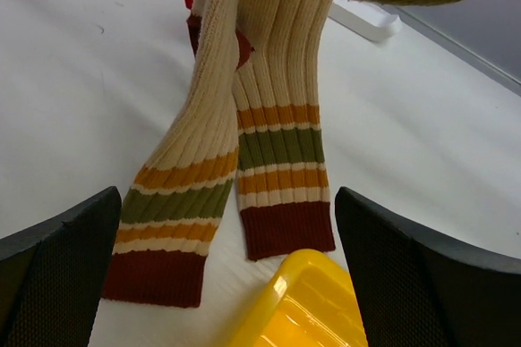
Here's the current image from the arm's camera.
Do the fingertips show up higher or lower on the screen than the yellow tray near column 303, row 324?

higher

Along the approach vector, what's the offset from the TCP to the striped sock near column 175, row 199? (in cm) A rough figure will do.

approximately 3 cm

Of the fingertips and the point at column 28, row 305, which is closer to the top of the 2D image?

the fingertips

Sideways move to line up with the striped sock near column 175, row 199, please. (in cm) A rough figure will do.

3 cm left

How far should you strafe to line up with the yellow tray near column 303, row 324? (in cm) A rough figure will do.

5 cm right

